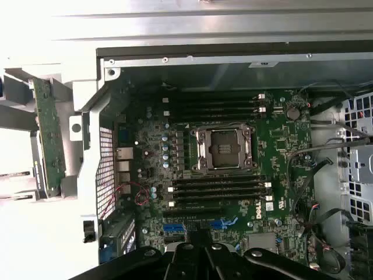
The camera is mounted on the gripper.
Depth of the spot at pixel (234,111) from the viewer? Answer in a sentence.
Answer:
The distance from the camera to the spot at pixel (234,111) is 36.4 cm.
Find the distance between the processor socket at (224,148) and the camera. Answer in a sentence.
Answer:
From the lens, the processor socket at (224,148) is about 36.1 cm away.
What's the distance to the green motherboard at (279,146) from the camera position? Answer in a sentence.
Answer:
The distance from the camera to the green motherboard at (279,146) is 36.6 cm.
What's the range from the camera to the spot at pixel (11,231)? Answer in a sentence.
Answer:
Measured from the camera, the spot at pixel (11,231) is 37.0 cm away.
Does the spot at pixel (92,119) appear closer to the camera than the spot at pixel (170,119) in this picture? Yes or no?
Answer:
yes
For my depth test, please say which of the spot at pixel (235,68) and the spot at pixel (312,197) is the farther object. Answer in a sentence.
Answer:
Depth comparison of the spot at pixel (235,68) and the spot at pixel (312,197): the farther is the spot at pixel (312,197).
